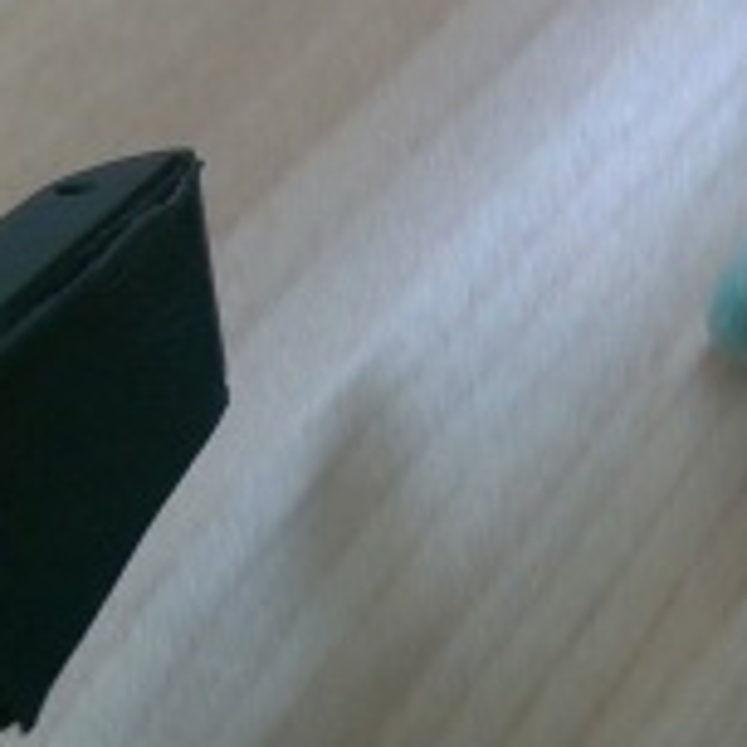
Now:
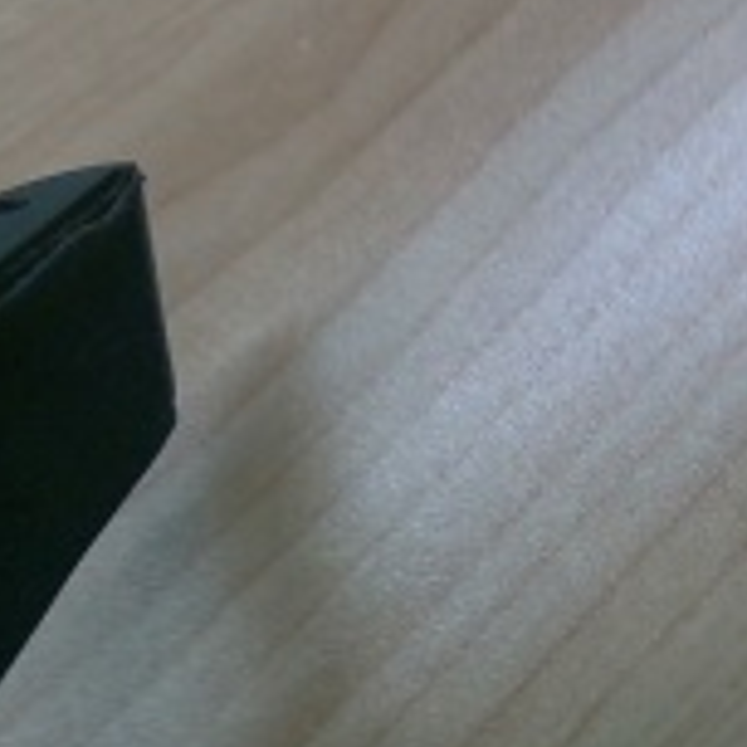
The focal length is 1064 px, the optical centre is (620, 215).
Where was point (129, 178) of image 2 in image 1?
on the gripper
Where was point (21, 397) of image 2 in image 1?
on the gripper
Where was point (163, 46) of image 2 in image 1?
out of view
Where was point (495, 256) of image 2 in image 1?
[183, 683]
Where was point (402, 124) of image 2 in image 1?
hidden
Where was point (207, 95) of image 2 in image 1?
out of view
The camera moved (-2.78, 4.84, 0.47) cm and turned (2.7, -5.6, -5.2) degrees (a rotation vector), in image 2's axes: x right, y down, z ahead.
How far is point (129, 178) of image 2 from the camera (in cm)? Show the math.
Match in image 1: it moves with the camera, so can't triangulate
Estimated depth ~ 8.2 cm
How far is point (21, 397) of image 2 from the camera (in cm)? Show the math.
Match in image 1: it moves with the camera, so can't triangulate
Estimated depth ~ 6.8 cm
